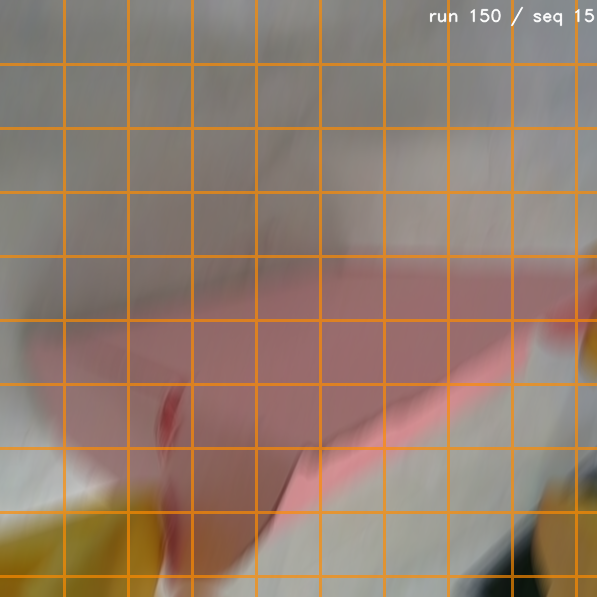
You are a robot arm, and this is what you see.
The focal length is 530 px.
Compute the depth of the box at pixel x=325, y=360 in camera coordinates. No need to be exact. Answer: 0.13 m
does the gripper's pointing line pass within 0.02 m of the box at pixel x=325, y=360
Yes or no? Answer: yes
